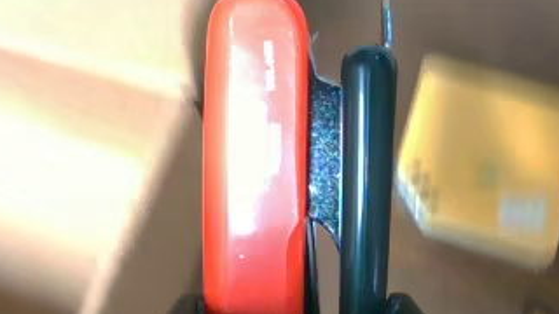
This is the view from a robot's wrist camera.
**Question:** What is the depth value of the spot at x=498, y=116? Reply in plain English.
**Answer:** It's 11.3 in away.

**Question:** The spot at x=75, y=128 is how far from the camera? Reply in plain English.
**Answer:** It's about 11.2 in away.

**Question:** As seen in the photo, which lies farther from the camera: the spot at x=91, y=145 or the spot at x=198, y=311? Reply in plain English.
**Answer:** The spot at x=91, y=145 is further.

